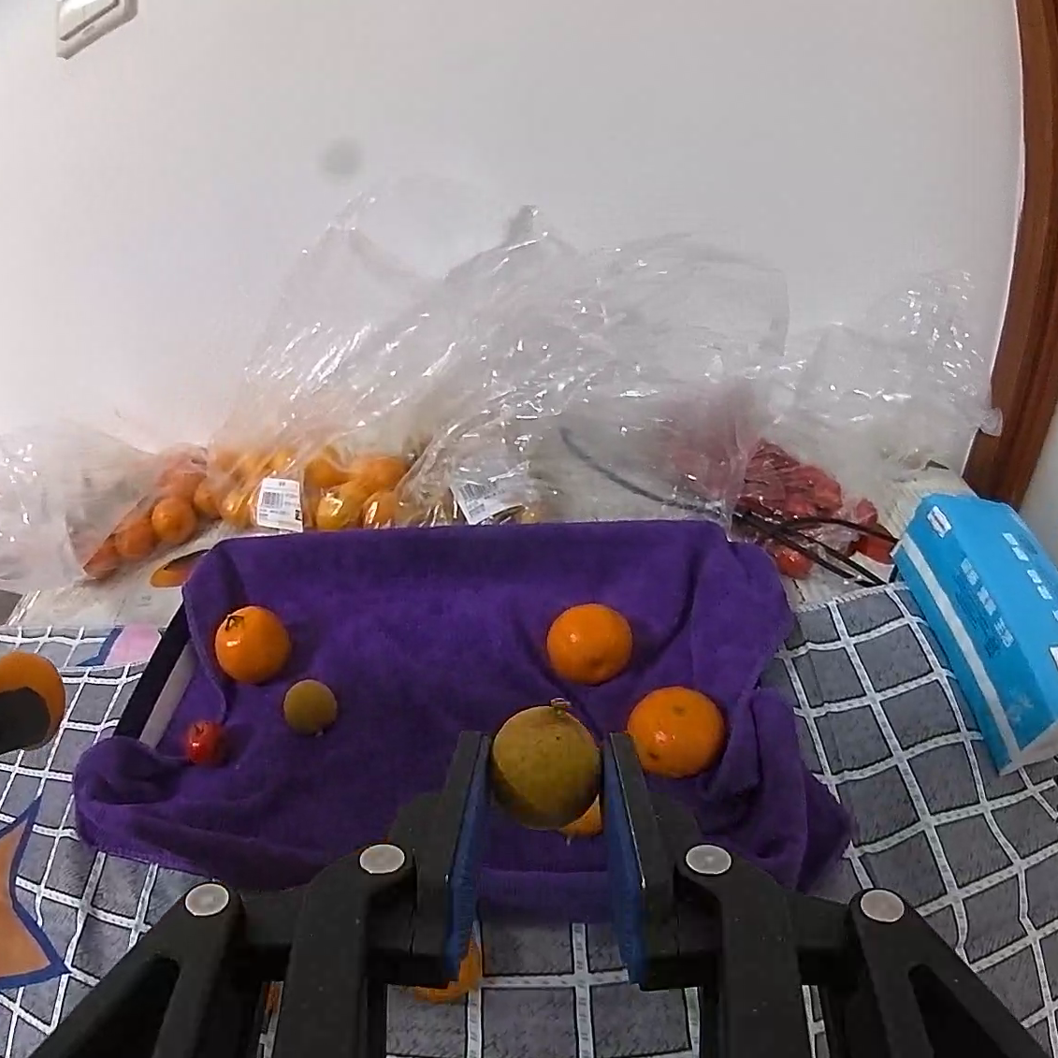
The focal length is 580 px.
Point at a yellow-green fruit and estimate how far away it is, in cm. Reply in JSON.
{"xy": [543, 776], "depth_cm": 10.4}
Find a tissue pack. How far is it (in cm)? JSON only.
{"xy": [1003, 622], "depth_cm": 21.9}
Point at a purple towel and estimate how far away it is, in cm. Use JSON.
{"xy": [441, 622], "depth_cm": 32.2}
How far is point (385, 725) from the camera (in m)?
0.273
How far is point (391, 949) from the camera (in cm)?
6.2
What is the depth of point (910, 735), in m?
0.240
